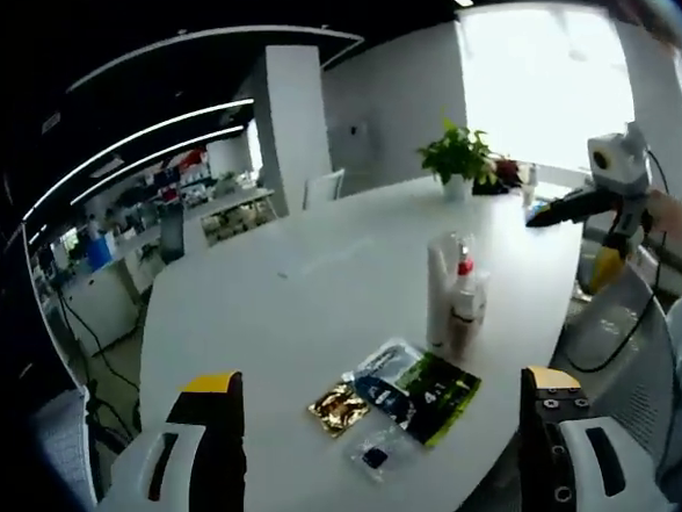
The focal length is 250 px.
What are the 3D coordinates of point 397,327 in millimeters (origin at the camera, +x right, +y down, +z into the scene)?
(92, 120, 390)

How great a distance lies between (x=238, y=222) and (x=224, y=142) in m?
2.58

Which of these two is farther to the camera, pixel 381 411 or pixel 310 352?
pixel 310 352

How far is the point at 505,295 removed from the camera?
1.293 feet

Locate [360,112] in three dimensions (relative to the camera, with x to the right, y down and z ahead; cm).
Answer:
(19.4, -189.7, 284.3)

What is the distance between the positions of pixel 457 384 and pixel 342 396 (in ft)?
0.50

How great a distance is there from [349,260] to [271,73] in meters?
2.64

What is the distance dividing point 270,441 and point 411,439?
173mm

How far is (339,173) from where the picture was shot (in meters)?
1.50

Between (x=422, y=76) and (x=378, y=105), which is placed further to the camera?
(x=378, y=105)

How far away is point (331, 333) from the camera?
0.41 meters

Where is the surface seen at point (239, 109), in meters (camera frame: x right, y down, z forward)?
(-2.402, -3.288, 4.522)

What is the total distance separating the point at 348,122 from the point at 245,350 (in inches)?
130.96

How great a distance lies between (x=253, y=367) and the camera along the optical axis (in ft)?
1.18

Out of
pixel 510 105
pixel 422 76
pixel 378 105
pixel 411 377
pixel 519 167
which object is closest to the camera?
pixel 411 377

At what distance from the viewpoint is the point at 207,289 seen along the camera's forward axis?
0.65m

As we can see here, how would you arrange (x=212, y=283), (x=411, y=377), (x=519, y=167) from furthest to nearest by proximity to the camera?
1. (x=519, y=167)
2. (x=212, y=283)
3. (x=411, y=377)

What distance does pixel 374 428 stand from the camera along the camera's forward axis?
23.6 centimetres

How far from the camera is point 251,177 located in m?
4.58

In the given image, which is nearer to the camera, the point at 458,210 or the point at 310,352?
the point at 310,352

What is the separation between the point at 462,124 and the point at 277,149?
6.461 ft

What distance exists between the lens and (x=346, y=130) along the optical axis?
3121 mm

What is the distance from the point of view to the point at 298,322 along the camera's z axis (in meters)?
0.45
